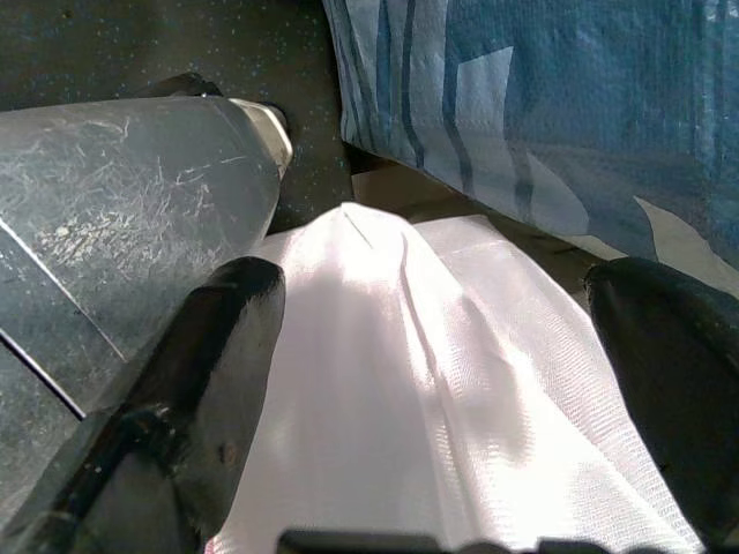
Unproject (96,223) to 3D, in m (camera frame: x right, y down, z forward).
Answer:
(-0.053, -0.010, 0.090)

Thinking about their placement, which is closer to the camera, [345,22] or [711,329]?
[711,329]

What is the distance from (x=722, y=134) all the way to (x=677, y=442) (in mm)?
107

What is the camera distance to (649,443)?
0.08m

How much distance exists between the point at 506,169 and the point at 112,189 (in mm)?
204

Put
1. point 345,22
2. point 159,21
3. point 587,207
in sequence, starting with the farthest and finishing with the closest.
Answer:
1. point 159,21
2. point 345,22
3. point 587,207

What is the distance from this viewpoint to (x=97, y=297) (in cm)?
8.6

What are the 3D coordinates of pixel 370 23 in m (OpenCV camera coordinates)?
(0.000, -0.166, 0.310)

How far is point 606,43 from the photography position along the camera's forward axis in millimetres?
152

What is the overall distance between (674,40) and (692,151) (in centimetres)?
3.4

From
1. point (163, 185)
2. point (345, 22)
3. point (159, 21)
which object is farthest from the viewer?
point (159, 21)

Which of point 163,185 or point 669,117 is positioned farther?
point 669,117

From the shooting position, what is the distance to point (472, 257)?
0.29 metres

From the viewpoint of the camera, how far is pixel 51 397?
7.6 cm

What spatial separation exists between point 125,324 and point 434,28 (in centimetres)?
20.8

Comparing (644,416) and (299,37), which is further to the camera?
(299,37)

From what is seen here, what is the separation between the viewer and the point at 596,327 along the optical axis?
10.2cm

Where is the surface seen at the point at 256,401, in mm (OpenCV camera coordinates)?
(-20, 23, 82)

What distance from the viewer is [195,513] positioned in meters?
0.07

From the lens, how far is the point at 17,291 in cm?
7.5

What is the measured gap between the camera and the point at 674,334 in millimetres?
73

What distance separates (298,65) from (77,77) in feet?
0.80
